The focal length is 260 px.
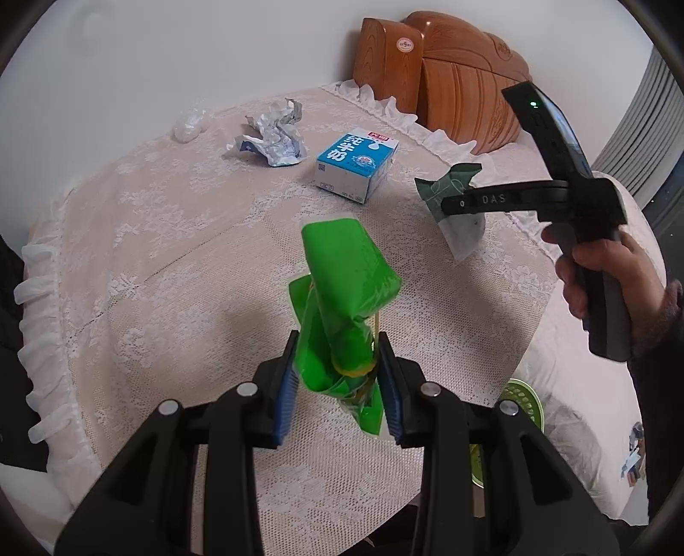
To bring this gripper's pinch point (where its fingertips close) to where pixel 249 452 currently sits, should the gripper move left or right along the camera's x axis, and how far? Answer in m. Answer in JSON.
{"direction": "left", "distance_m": 0.023}

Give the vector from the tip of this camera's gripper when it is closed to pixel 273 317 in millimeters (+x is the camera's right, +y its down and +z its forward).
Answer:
(-52, -3, 79)

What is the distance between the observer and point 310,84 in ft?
1.517

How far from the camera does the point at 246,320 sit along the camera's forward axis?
0.206m

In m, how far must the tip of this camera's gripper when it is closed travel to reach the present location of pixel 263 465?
0.113

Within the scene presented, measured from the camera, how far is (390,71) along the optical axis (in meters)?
0.420

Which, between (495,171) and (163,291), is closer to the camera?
(163,291)

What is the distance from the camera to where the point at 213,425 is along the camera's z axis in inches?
2.28

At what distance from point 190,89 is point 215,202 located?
0.879 ft

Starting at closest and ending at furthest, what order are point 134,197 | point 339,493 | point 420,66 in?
point 339,493, point 134,197, point 420,66

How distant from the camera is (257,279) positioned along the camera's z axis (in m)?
0.227

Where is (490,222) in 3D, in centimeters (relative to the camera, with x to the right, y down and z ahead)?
(20.5, -7.5, 30.2)

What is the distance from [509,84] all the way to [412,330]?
128.5cm

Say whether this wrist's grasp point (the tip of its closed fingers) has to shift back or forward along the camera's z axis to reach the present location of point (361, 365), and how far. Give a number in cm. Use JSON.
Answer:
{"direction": "back", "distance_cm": 4.1}

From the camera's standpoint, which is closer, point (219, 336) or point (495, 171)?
point (219, 336)

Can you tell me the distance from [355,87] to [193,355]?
58.9 centimetres

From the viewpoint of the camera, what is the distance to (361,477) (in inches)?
5.94

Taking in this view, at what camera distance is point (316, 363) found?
93mm

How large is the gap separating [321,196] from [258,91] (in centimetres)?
33.0

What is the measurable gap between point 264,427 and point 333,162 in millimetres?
255

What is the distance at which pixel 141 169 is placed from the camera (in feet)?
0.948

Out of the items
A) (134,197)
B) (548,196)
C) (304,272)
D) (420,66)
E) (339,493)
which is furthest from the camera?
(420,66)

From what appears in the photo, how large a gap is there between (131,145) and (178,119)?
0.102 meters

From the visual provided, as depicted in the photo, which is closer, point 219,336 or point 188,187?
point 219,336

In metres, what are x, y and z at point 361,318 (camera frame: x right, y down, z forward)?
(0.008, 0.013, 0.084)

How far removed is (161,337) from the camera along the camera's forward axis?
18.6 centimetres

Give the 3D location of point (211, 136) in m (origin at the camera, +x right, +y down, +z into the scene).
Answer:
(-0.198, -0.225, 0.339)
